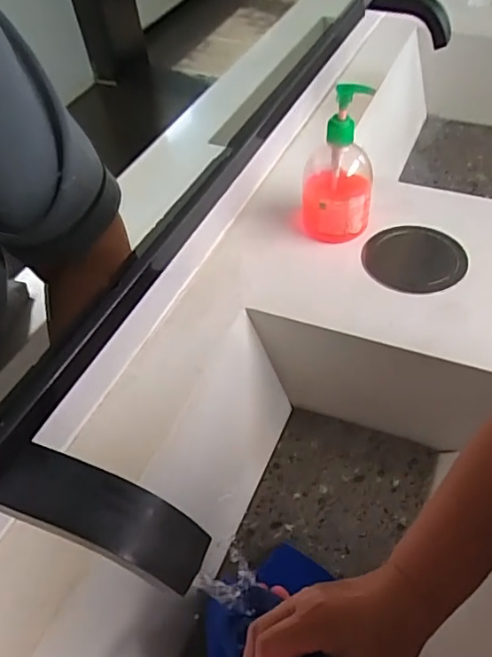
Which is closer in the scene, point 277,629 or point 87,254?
point 277,629

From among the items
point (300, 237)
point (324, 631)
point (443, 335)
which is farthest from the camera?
point (300, 237)

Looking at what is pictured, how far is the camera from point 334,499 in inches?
23.64

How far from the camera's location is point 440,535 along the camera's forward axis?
315 millimetres

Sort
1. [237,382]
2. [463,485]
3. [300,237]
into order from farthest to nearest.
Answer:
1. [300,237]
2. [237,382]
3. [463,485]

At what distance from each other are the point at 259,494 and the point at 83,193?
384 mm

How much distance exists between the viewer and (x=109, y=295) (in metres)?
0.160

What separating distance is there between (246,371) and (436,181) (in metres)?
0.678

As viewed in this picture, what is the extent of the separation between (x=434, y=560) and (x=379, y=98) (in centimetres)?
90.6

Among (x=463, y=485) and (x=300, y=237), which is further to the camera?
(x=300, y=237)

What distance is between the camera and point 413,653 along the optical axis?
0.292 meters

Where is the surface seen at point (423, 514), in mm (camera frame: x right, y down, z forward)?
(117, 123, 325)

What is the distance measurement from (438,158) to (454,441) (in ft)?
2.309

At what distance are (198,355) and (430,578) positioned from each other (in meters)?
0.331

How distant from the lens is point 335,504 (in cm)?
59.7

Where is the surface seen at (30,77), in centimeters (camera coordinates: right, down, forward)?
(-14.3, -16.6, 39.8)

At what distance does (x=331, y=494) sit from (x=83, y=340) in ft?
1.695

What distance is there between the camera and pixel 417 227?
682mm

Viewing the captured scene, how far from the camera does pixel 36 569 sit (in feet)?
1.279

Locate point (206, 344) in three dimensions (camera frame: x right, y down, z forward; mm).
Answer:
(-41, 20, 570)

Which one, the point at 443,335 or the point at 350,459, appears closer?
the point at 443,335

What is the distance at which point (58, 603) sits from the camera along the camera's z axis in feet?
1.295

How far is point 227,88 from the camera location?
3.380 feet
